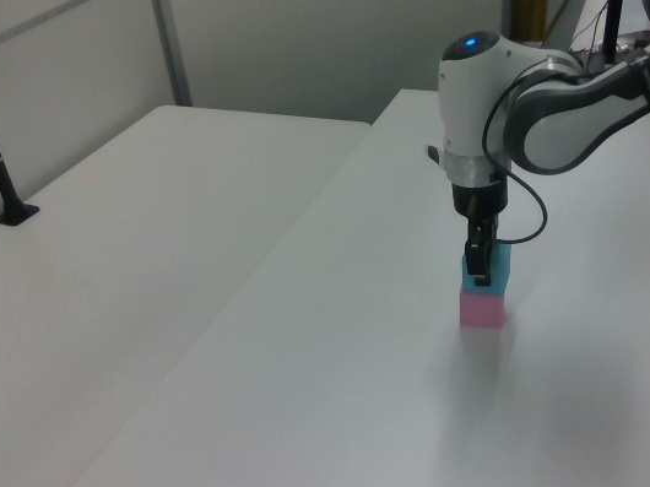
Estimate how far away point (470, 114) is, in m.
0.908
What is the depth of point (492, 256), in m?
1.131
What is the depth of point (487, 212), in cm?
100.6
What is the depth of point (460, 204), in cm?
101.4
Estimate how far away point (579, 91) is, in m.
0.810
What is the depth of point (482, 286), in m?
1.085
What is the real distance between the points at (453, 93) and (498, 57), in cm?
6.7
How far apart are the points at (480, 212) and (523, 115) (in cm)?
19.9
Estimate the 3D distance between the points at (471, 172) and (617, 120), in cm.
20.2
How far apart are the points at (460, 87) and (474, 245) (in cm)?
21.9
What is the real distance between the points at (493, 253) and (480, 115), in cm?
27.3
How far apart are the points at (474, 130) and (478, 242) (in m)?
0.161
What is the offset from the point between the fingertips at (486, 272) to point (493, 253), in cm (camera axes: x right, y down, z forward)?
1.2, -3.0, 0.7
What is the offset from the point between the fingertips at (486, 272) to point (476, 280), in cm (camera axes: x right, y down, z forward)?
-2.0, 1.2, -3.0
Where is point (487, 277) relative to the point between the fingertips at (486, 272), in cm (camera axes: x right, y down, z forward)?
-0.5, 0.8, -3.8
